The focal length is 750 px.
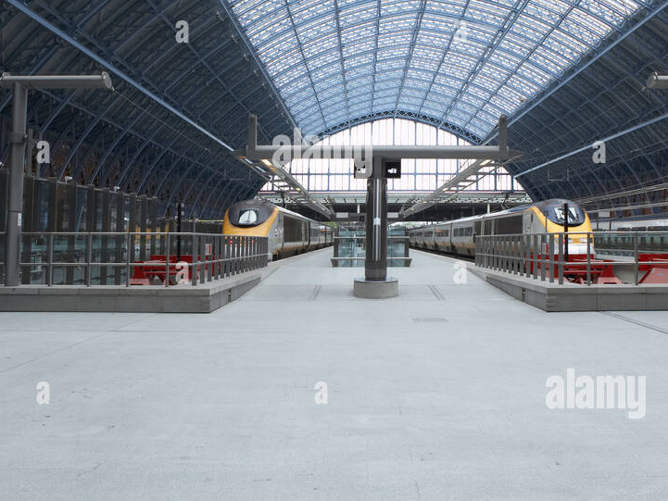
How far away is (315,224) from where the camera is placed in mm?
69550

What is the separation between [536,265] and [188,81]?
112 ft

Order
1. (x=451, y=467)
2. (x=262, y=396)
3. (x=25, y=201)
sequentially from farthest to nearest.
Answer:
1. (x=25, y=201)
2. (x=262, y=396)
3. (x=451, y=467)

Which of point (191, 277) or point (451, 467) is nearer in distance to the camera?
point (451, 467)

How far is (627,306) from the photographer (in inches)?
596

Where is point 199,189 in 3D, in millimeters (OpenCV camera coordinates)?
(-13170, -6032, 72870)

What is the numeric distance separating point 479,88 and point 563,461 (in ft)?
239

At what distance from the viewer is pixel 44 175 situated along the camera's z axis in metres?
41.6

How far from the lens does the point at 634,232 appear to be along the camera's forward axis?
1638 centimetres

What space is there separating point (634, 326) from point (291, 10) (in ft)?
134

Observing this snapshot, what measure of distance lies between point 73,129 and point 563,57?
36579mm

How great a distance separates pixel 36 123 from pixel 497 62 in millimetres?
41308

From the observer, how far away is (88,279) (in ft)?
50.4

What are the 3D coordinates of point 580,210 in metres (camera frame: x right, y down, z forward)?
(10.16, -1.67, 30.98)

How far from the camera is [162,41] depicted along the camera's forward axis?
40.0 meters

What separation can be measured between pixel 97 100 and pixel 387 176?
2913 centimetres

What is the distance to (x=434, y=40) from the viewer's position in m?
63.8

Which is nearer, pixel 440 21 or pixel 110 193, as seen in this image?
pixel 110 193

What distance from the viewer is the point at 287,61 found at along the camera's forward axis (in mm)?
59490

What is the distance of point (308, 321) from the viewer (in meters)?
13.4

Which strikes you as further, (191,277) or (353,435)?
(191,277)

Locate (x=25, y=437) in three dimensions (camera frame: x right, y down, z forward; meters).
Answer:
(-2.25, 1.36, 5.54)

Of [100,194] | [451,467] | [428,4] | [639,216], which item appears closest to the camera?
[451,467]
